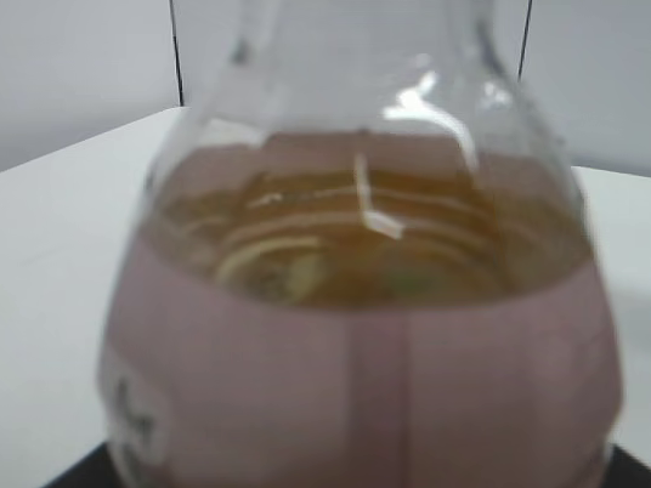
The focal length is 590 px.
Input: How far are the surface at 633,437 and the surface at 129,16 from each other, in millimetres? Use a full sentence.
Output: Between the surface at 633,437 and the surface at 129,16, the distance is 499 millimetres.
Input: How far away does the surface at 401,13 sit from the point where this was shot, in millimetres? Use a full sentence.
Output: Seen from the camera, the surface at 401,13 lies at a depth of 450 millimetres.
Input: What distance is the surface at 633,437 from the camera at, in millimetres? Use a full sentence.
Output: The z-distance from the camera to the surface at 633,437 is 218 millimetres.
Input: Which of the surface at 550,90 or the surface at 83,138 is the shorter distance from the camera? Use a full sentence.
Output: Measured from the camera, the closer of the surface at 550,90 and the surface at 83,138 is the surface at 550,90.
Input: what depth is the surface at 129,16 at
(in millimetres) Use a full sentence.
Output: From the lens, the surface at 129,16 is about 527 millimetres away.
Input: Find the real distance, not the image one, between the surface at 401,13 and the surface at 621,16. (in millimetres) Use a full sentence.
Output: The surface at 621,16 lies at a distance from the surface at 401,13 of about 153 millimetres.
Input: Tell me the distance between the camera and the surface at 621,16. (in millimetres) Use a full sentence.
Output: The z-distance from the camera to the surface at 621,16 is 397 millimetres.
